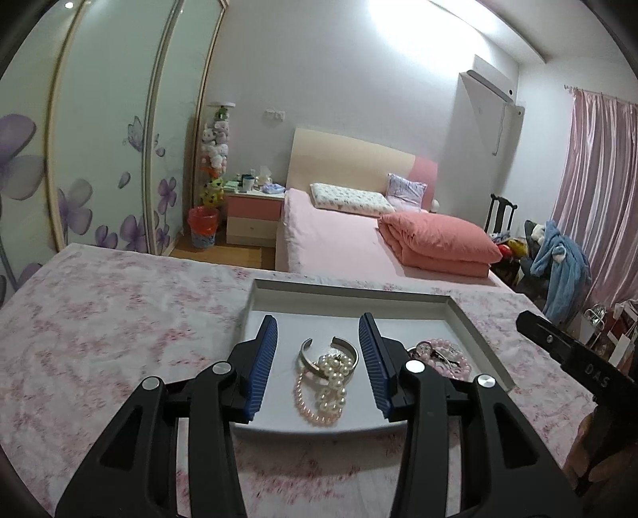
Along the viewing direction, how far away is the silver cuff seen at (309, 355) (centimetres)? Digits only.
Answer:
26.7
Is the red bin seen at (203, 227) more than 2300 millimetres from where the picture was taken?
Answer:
No.
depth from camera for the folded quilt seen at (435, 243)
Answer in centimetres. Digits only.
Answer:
117.8
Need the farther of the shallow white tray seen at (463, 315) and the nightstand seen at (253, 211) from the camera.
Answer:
nightstand
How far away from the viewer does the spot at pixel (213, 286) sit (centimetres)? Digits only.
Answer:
34.1
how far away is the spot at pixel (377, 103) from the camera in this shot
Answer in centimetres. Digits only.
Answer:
191.1
